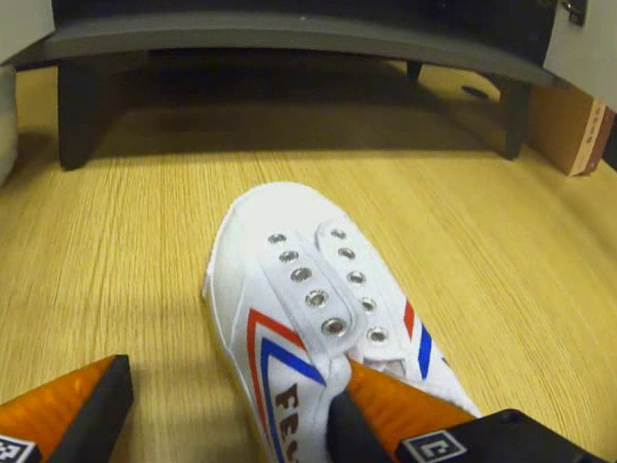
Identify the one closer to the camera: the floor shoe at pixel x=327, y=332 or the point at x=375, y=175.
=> That would be the floor shoe at pixel x=327, y=332.
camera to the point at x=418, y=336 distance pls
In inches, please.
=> Somewhere near 6.0 inches.
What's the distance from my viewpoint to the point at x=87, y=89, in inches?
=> It's roughly 9.4 inches from the lens.
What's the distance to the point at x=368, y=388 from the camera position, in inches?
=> The point at x=368, y=388 sits about 4.9 inches away.
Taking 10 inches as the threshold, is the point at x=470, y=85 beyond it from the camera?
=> Yes
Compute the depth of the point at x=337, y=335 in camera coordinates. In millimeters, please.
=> Estimated at 133 millimeters.
